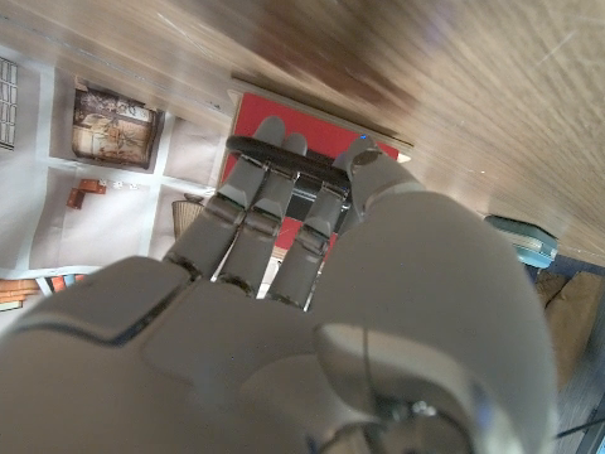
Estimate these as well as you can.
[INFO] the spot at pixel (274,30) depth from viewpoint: 12.6 centimetres.
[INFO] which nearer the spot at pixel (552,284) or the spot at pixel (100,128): The spot at pixel (100,128).
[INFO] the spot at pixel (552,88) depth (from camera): 10.0 centimetres.
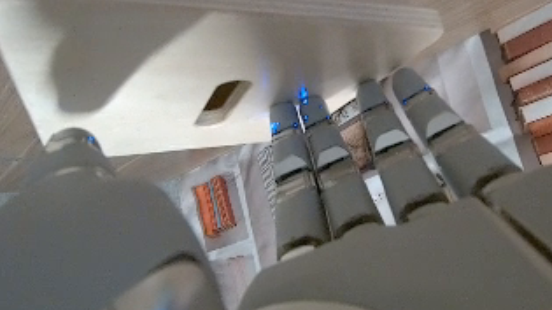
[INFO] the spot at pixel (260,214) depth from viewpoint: 77.8 centimetres.
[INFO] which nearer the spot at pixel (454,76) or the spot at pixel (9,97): The spot at pixel (9,97).
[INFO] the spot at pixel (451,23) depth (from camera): 39.7 centimetres.
